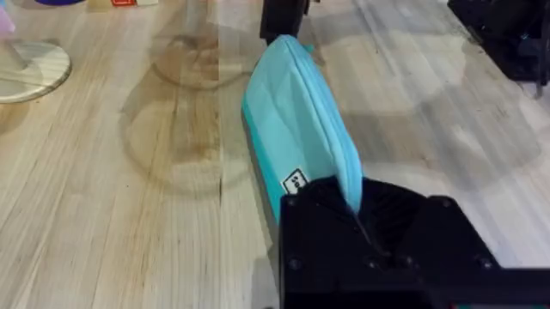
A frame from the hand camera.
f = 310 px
Question: Please tell me the depth of the spot at [131, 262] as seen from the camera.
Answer: about 24.6 centimeters

Question: dist the spot at [223, 120] to the spot at [182, 63]?
Answer: about 11.1 centimeters

Question: Need depth of the spot at [58, 146] from the camera.
Answer: about 30.6 centimeters

Question: I want to know how far the spot at [247, 13] is from the spot at [58, 146].
Answer: about 31.4 centimeters

Question: Find the depth of the spot at [223, 120].
Answer: about 33.9 centimeters

Question: Kindly provide the distance between the spot at [100, 293] and the spot at [178, 157].
Answer: about 13.1 centimeters

Question: For my depth test, please say which of the spot at [247, 13] and the spot at [100, 293] is the farther object.
Answer: the spot at [247, 13]

Question: the spot at [178, 157] vs the spot at [182, 63], which is further away
Answer: the spot at [182, 63]

